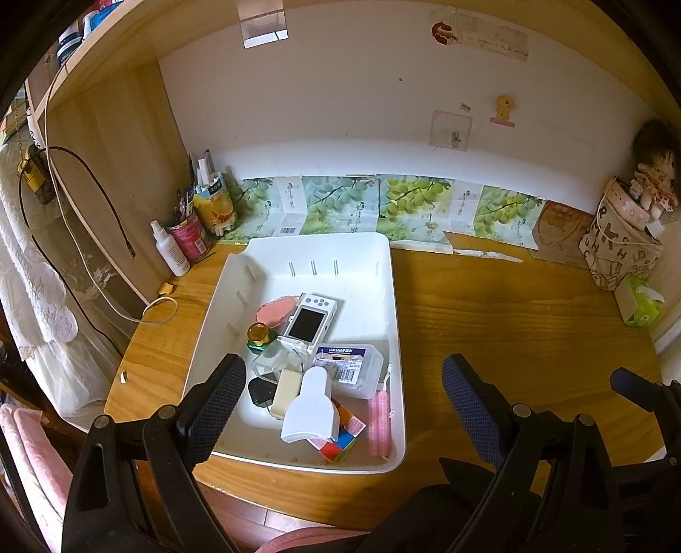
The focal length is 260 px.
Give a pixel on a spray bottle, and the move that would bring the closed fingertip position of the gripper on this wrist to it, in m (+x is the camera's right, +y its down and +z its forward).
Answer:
(170, 251), offset (-0.345, -0.101, 0.315)

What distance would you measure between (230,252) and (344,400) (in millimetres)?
395

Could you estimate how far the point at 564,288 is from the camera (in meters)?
0.39

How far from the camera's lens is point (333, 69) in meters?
0.33

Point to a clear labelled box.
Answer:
[349, 368]

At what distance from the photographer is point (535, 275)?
0.42 meters

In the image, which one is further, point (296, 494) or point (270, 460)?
point (270, 460)

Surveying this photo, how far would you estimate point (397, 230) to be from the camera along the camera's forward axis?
1.703ft

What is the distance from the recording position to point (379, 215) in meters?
0.55

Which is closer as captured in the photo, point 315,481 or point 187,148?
point 315,481

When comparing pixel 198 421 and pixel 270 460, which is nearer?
pixel 198 421

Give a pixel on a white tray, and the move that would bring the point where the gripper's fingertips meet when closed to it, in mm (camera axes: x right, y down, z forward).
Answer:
(323, 255), offset (-29, -82, 292)

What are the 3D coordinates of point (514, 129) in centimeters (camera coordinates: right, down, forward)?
(31.3, -27.9, 33.3)

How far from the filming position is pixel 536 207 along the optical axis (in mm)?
432

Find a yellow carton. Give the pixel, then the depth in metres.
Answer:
(214, 204), 0.494 metres

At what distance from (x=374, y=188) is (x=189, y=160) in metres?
0.43

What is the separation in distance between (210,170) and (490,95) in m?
0.57

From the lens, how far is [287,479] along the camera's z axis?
0.833ft

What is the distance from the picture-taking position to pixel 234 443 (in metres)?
0.28

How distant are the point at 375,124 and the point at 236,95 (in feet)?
0.90

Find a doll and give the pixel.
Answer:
(660,183)

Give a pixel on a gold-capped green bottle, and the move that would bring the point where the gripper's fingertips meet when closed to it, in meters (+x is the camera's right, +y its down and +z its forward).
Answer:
[258,335], offset (-0.112, 0.036, 0.211)

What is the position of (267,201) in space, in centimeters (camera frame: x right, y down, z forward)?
(-17.0, -19.3, 57.3)
